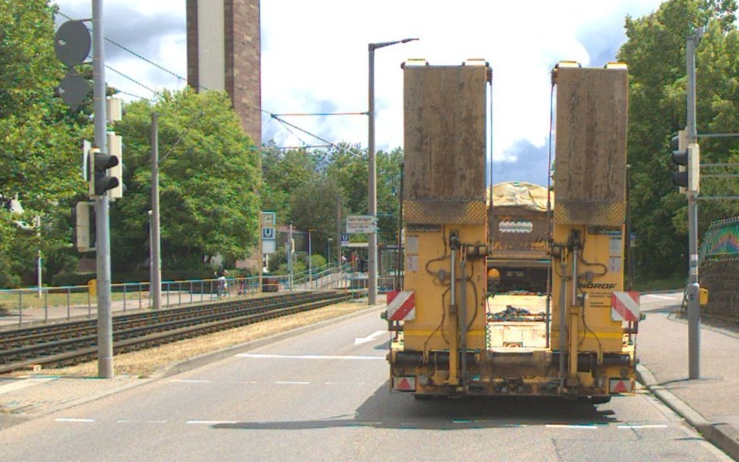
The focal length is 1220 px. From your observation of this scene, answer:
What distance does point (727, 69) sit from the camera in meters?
57.4

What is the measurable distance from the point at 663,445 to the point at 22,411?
21.9 ft

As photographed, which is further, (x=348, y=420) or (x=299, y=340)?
(x=299, y=340)

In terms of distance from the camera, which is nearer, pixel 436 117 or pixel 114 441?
pixel 114 441

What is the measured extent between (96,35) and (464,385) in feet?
25.3

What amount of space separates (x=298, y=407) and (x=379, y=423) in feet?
6.16

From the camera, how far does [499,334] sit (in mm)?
12623

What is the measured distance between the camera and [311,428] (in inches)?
465

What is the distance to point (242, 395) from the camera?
1484 centimetres

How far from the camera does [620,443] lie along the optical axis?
10.7 metres

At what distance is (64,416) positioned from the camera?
12.8 m

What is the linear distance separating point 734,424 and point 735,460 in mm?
1188

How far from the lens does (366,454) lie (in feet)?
33.1

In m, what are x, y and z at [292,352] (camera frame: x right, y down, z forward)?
(-1.35, 2.06, 21.95)

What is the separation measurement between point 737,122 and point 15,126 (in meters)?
32.6

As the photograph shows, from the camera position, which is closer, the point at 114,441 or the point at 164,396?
the point at 114,441

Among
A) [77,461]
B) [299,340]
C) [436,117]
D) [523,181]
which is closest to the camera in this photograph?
[77,461]

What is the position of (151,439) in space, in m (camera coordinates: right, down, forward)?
(-1.93, 1.78, 11.12)

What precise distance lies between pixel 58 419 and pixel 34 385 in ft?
10.8

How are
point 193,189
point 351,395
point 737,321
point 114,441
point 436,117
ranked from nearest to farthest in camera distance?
point 114,441, point 436,117, point 351,395, point 737,321, point 193,189

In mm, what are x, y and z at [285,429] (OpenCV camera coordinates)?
(-801, 1817, 11867)

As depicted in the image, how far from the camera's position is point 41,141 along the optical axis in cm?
4018

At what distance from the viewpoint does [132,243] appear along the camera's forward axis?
73095 mm
